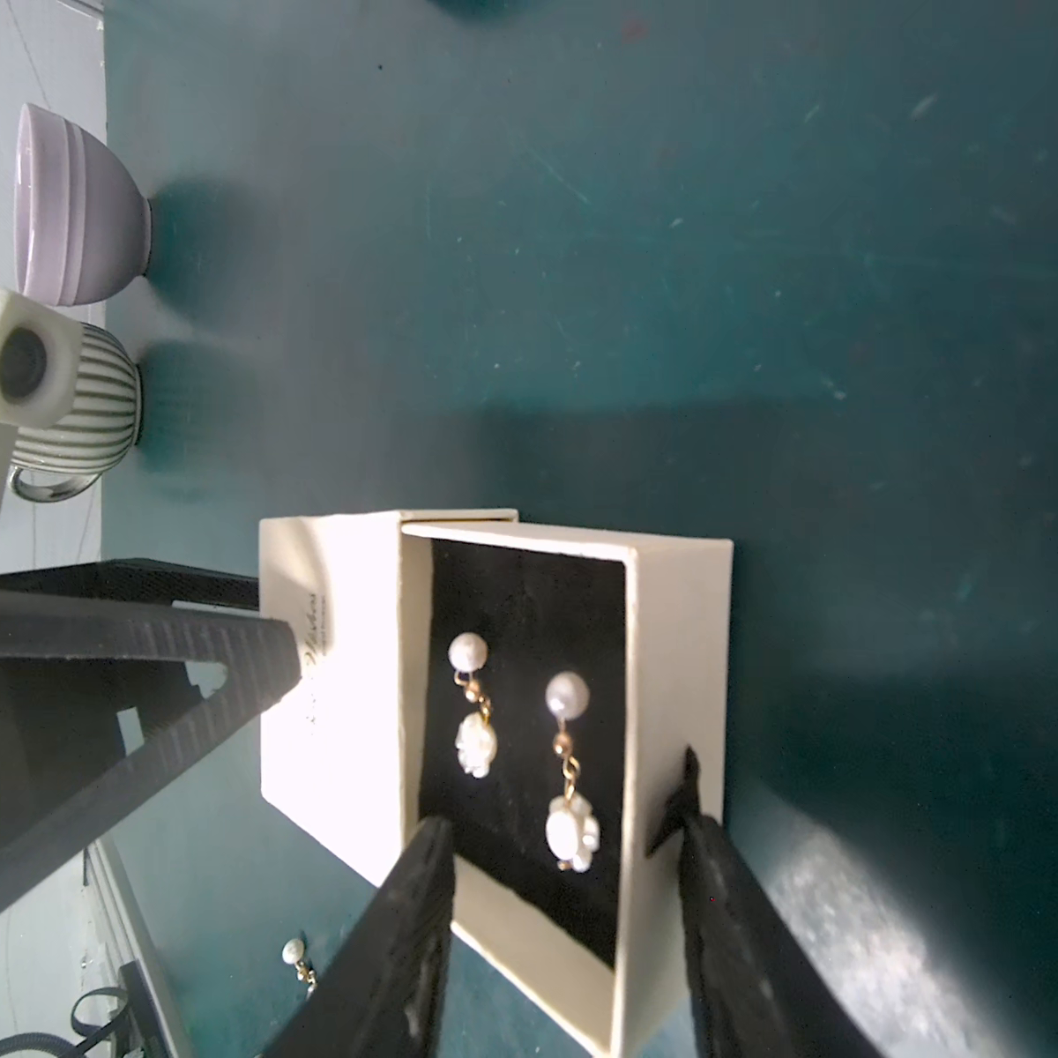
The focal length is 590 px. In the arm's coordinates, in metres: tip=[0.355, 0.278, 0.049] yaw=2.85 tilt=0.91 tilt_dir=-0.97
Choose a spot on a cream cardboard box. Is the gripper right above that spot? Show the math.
Cream cardboard box: pixel (346, 567)
Spot straight below the gripper: (681, 792)
Offset right in the image ≈ -0.070 m
Offset up in the image ≈ 0.043 m
Image right, in the arm's axes = (cos(yaw), sin(yaw)) = (cos(2.85), sin(2.85)) = (-0.958, 0.287)
Image up, in the arm's axes = (-sin(yaw), cos(yaw)) = (-0.287, -0.958)
Move = offset right * image right + offset up * image up = -0.070 * (-0.958, 0.287) + 0.043 * (-0.287, -0.958) = (0.055, -0.061) m
Target = tip + move = (0.355, 0.278) + (0.055, -0.061) = (0.410, 0.217) m
Length of the move = sqrt(0.055^2 + (-0.061)^2) = 0.082 m
Lined up (within 0.02 m)? 0.082 >= 0.02, so no
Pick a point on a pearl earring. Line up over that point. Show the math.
Pearl earring: pixel (469, 651)
Spot straight below the gripper: (681, 792)
Offset right in the image ≈ -0.038 m
Offset up in the image ≈ 0.025 m
Image right, in the arm's axes = (cos(yaw), sin(yaw)) = (cos(2.85), sin(2.85)) = (-0.958, 0.287)
Image up, in the arm's axes = (-sin(yaw), cos(yaw)) = (-0.287, -0.958)
Move = offset right * image right + offset up * image up = -0.038 * (-0.958, 0.287) + 0.025 * (-0.287, -0.958) = (0.029, -0.035) m
Target = tip + move = (0.355, 0.278) + (0.029, -0.035) = (0.384, 0.243) m
Length of the move = sqrt(0.029^2 + (-0.035)^2) = 0.045 m
Lined up before moving (within 0.02 m)? 0.045 >= 0.02, so no
